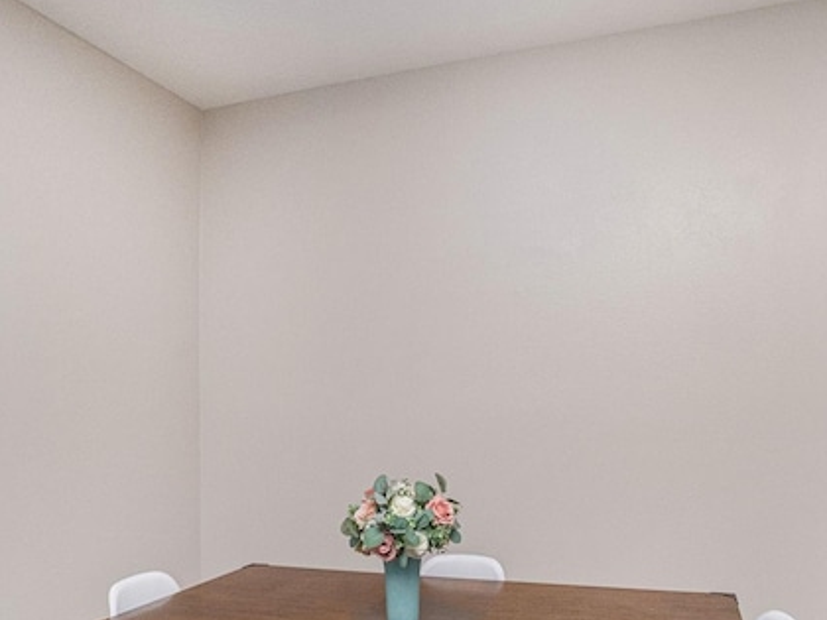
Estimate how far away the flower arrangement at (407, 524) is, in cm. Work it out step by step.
Edges: (340, 524), (460, 524)
Physical size ~ 28.3 cm
Size in the image = 460 - 340 = 120 px
Focal length ~ 700 px
Distance = focal length * physical size / size in the image = 700 * 28.3 / 120 = 165.1 cm
